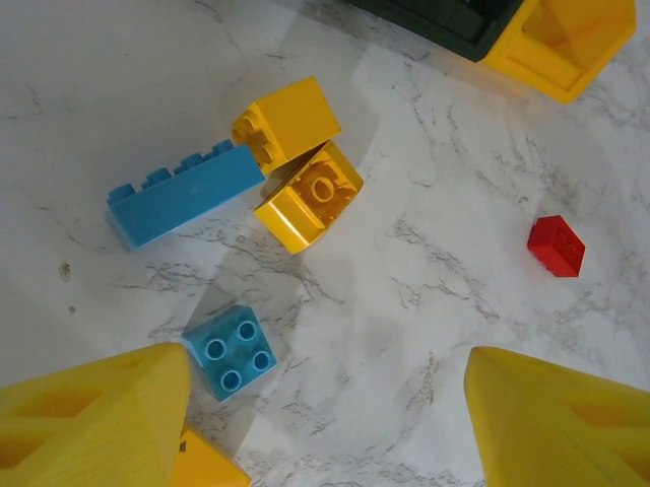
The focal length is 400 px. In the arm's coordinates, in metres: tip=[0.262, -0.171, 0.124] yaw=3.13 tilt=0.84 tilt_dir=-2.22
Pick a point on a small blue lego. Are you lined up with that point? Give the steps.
Small blue lego: at (229, 347)
Going straight down, the gripper lands at: (208, 329)
Gap right in the picture ≈ 0.010 m
Gap up in the picture ≈ -0.008 m
Picture right, in the arm's axes = (cos(yaw), sin(yaw)) = (cos(3.13), sin(3.13)) = (-1.000, 0.012)
Picture up, in the arm's axes = (-sin(yaw), cos(yaw)) = (-0.012, -1.000)
Move = gap right × picture right + gap up × picture up = 0.010 × (-1.000, 0.012) + (-0.008) × (-0.012, -1.000) = (-0.010, 0.008) m
New position = tip + move = (0.262, -0.171) + (-0.010, 0.008) = (0.252, -0.163) m
Length of the move = √((-0.010)² + 0.008²) = 0.013 m
Lined up (within 0.02 m)? 0.013 < 0.02, so yes
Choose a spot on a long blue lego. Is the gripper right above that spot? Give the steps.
Long blue lego: at (206, 180)
Going straight down, the gripper lands at: (208, 329)
Gap right in the picture ≈ -0.008 m
Gap up in the picture ≈ 0.064 m
Picture right, in the arm's axes = (cos(yaw), sin(yaw)) = (cos(3.13), sin(3.13)) = (-1.000, 0.012)
Picture up, in the arm's axes = (-sin(yaw), cos(yaw)) = (-0.012, -1.000)
Move = gap right × picture right + gap up × picture up = -0.008 × (-1.000, 0.012) + 0.064 × (-0.012, -1.000) = (0.007, -0.064) m
New position = tip + move = (0.262, -0.171) + (0.007, -0.064) = (0.269, -0.235) m
Length of the move = √(0.007² + (-0.064)²) = 0.064 m
Lined up (within 0.02 m)? 0.064 ≥ 0.02, so no
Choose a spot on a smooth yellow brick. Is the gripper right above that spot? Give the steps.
Smooth yellow brick: at (291, 121)
Going straight down, the gripper lands at: (208, 329)
Gap right in the picture ≈ 0.032 m
Gap up in the picture ≈ 0.099 m
Picture right, in the arm's axes = (cos(yaw), sin(yaw)) = (cos(3.13), sin(3.13)) = (-1.000, 0.012)
Picture up, in the arm's axes = (-sin(yaw), cos(yaw)) = (-0.012, -1.000)
Move = gap right × picture right + gap up × picture up = 0.032 × (-1.000, 0.012) + 0.099 × (-0.012, -1.000) = (-0.033, -0.099) m
New position = tip + move = (0.262, -0.171) + (-0.033, -0.099) = (0.229, -0.270) m
Length of the move = √((-0.033)² + (-0.099)²) = 0.104 m
Lined up (within 0.02 m)? 0.104 ≥ 0.02, so no
